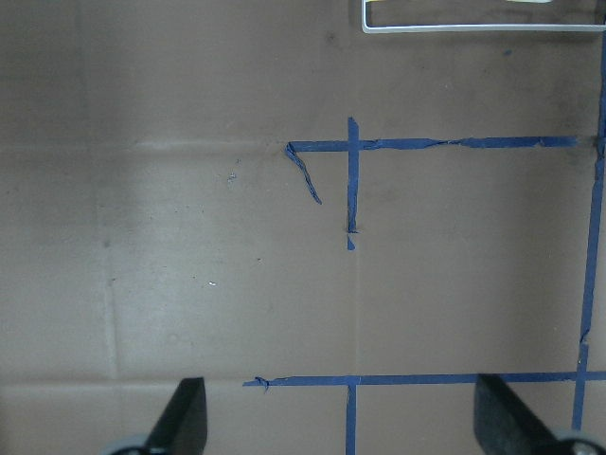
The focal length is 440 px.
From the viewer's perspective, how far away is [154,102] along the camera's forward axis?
414 mm

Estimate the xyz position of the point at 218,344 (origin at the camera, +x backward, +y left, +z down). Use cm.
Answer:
(-45.2, 9.3, 12.4)

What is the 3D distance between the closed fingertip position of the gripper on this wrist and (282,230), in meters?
0.282

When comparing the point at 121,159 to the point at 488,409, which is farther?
the point at 121,159

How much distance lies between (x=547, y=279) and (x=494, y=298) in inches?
2.22

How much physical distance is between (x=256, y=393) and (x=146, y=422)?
0.401ft

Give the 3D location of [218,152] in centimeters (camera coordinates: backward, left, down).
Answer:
(-42.2, 8.7, -7.0)

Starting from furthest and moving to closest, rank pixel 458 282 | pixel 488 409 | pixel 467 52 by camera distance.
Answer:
pixel 458 282 → pixel 467 52 → pixel 488 409

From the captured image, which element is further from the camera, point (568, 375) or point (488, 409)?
point (568, 375)

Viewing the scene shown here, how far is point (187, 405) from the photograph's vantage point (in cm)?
12.5

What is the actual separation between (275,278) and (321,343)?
84 millimetres

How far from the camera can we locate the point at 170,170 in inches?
16.70

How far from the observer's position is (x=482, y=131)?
420 millimetres

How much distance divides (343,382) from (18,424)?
35.1cm

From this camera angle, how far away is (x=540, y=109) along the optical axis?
0.417m

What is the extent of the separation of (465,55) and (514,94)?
6.0cm

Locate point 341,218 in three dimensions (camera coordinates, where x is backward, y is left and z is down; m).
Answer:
(-0.432, -0.033, -0.006)

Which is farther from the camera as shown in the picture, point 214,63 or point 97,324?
point 97,324

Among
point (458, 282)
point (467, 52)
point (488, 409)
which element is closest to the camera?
point (488, 409)

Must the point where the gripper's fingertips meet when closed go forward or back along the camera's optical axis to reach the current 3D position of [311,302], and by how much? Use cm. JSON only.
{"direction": "forward", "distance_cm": 28.6}

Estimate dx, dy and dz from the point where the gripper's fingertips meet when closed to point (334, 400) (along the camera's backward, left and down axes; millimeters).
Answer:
(-302, -17, 125)

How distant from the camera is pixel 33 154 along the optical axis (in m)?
0.421

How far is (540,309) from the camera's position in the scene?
0.448 m

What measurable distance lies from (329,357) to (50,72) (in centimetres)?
38.8

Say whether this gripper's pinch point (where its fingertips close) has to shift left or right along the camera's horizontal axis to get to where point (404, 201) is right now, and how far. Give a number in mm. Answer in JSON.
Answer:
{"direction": "right", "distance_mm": 84}

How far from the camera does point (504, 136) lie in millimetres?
421

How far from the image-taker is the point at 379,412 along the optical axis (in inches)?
18.26
